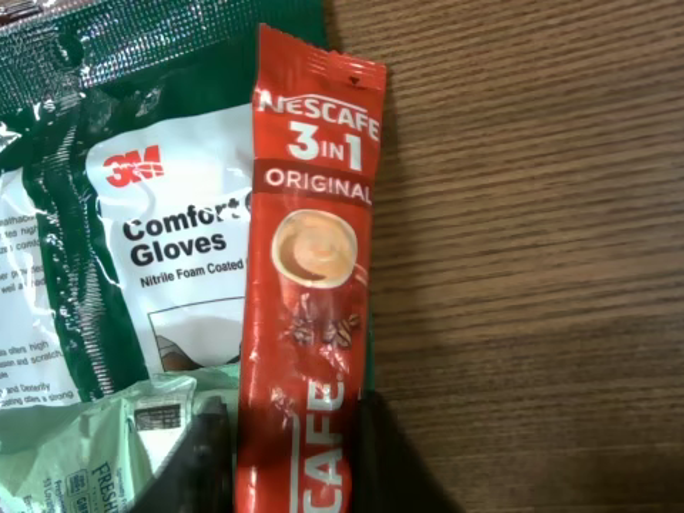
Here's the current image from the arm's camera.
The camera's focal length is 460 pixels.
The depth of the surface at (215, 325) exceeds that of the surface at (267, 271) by 3 cm.
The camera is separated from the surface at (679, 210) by 11 cm.
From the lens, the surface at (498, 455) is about 12 cm away.
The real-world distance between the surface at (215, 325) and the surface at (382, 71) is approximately 8 cm.
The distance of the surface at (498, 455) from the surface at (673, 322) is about 5 cm.
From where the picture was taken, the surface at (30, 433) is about 10 cm away.
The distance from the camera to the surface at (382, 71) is 11 cm.
